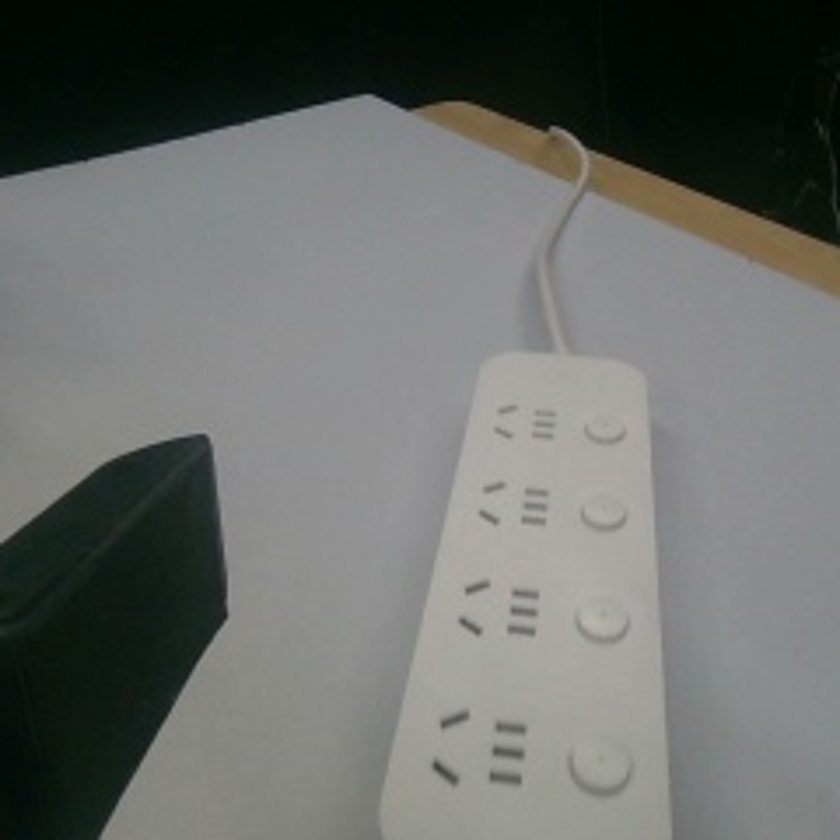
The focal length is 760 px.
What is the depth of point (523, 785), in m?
0.176
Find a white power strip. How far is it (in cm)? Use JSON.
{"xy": [530, 733], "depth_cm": 18.6}
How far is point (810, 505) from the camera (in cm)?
29.4
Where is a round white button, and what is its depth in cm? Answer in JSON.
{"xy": [600, 761], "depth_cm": 17.8}
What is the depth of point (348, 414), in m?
0.328
